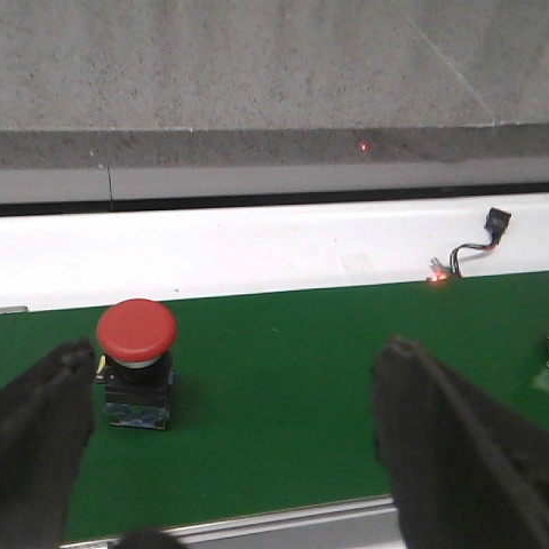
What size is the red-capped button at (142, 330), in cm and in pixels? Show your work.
Physical size ≈ 3.8 cm
Endpoints: (96, 330), (175, 330)
Apparent size = 175 − 96 = 79 px
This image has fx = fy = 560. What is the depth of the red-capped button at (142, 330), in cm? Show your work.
Distance = focal length × physical size ÷ apparent size = 560 × 3.8 ÷ 79 = 26.9 cm
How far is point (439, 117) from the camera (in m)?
0.547
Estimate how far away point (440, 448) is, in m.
0.088
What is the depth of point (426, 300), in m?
0.407
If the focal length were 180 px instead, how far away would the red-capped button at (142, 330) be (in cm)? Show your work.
Distance = focal length × physical size ÷ apparent size = 180 × 3.8 ÷ 79 = 8.7 cm
